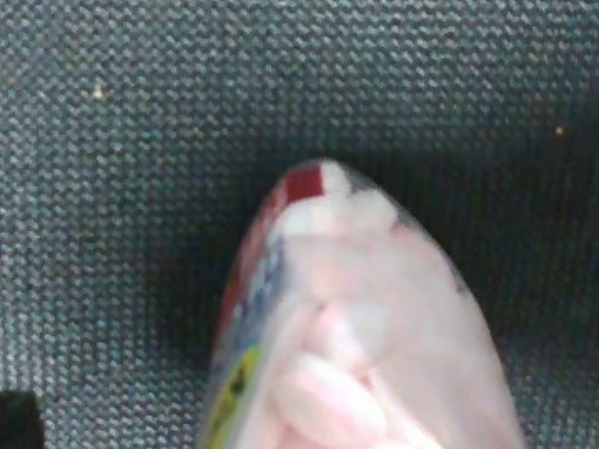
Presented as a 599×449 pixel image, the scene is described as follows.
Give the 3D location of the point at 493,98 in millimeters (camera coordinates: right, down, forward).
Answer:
(28, -18, 142)

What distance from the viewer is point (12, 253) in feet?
0.494

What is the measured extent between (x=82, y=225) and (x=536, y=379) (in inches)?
2.93

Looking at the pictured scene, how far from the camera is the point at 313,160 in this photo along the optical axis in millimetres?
143

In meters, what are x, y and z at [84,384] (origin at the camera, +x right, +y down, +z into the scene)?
(-0.033, 0.025, 0.160)

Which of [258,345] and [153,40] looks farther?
[153,40]

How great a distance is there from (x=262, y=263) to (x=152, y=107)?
1.31 inches

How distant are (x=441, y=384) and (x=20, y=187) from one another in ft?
0.235

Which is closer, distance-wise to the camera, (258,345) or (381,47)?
(258,345)

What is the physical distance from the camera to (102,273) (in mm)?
153

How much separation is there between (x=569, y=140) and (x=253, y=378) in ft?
0.214

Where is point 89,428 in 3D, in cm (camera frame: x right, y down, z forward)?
(-2.3, 2.2, 11.0)

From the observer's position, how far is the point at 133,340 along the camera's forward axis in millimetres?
158

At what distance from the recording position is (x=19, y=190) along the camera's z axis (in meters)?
0.147

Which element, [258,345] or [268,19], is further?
[268,19]

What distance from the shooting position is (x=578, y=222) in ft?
0.489

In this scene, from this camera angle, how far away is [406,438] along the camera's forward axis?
0.096 metres

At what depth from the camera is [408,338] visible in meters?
0.111

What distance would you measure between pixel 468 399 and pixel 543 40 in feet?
0.185

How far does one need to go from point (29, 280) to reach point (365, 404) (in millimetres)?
71

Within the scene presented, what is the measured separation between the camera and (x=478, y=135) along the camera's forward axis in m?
0.144
